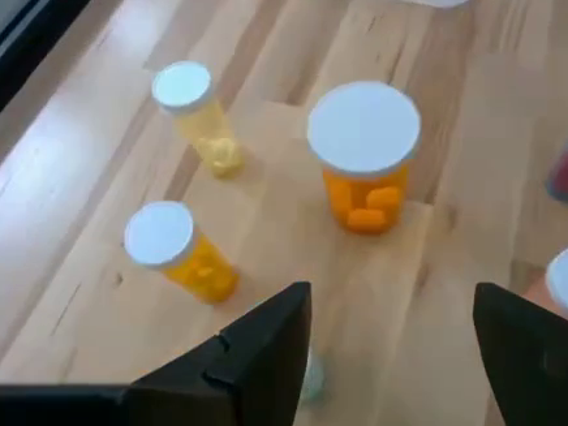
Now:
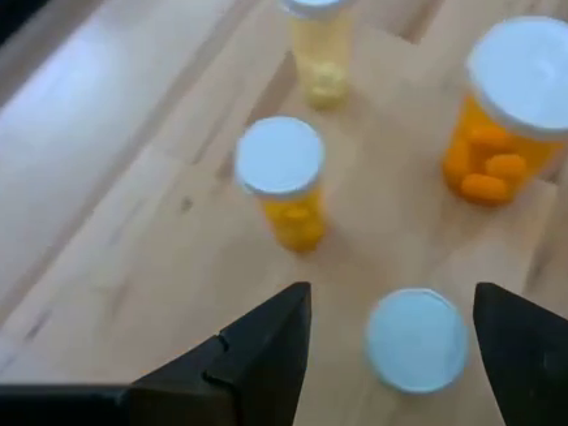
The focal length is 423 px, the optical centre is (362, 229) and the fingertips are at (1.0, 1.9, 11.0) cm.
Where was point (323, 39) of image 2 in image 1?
[210, 122]
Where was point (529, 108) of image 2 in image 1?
[355, 158]
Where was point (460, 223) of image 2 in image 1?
[352, 253]
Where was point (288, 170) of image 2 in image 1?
[168, 243]
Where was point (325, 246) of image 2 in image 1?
[237, 294]
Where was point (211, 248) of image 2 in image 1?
[142, 313]
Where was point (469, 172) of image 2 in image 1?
[352, 209]
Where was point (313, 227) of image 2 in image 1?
[221, 280]
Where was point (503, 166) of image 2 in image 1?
[378, 198]
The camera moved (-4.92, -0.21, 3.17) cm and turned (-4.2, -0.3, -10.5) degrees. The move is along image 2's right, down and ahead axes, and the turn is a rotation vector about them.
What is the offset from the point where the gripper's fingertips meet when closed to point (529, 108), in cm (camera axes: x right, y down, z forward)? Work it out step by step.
Same point in image 1: (355, 158)
Lens distortion: small
Corrected for the turn = (355, 158) rotated by (4.2, 0.3, 10.5) degrees = (373, 126)
Disparity in x = 373 - 529 = -156 px
Pixels from centre = 373 - 362 = 11 px
Depth = (focal length * move right - pixels from centre * move ahead) / disparity = (423 * (-4.92) - 11 * 3.17) / (-156) = (-2081.16 - 34.87) / (-156) = -2116.03 / (-156) = 13.6 cm
Right of the camera = (x - centre x) * depth / focal length = (529 - 362) * 13.6 / 423 = 5.4 cm
Down from the camera = (y - centre y) * depth / focal length = (108 - 229) * 13.6 / 423 = -3.9 cm
Offset = (right, down, depth) - fingertips = (5.4, -3.9, 13.6) - (1.0, 1.9, 11.0) = (4.4, -5.8, 2.6) cm
Would closing now pinch that exact spot? no
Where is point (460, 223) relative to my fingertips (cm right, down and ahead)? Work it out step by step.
Same point in image 1: (352, 253)
Lens distortion: small
Corrected for the turn = (352, 253) rotated by (4.2, 0.3, 10.5) degrees = (353, 220)
Disparity in x = 353 - 460 = -107 px
Pixels from centre = 353 - 362 = -9 px
Depth = (focal length * move right - pixels from centre * move ahead) / disparity = (423 * (-4.92) - (-9) * 3.17) / (-107) = (-2081.16 - (-28.53)) / (-107) = -2052.63 / (-107) = 19.2 cm
Right of the camera = (x - centre x) * depth / focal length = (460 - 362) * 19.2 / 423 = 4.4 cm
Down from the camera = (y - centre y) * depth / focal length = (223 - 229) * 19.2 / 423 = -0.3 cm
Offset = (right, down, depth) - fingertips = (4.4, -0.3, 19.2) - (1.0, 1.9, 11.0) = (3.4, -2.2, 8.2) cm
Would closing now pinch that exact spot? no
